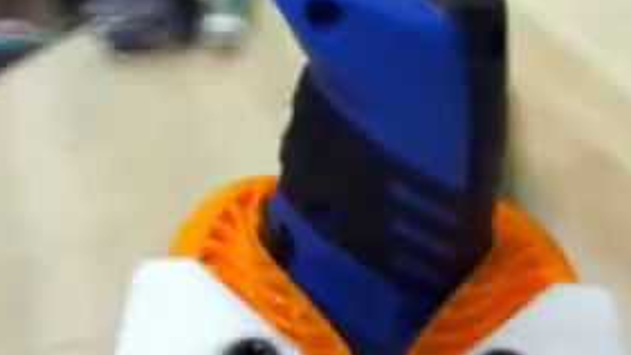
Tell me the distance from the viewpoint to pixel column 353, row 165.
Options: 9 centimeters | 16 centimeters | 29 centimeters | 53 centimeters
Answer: 16 centimeters
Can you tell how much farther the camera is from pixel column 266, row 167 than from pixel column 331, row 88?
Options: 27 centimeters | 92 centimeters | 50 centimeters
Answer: 50 centimeters
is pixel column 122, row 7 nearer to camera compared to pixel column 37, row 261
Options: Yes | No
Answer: No
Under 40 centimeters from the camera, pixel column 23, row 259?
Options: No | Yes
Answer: No
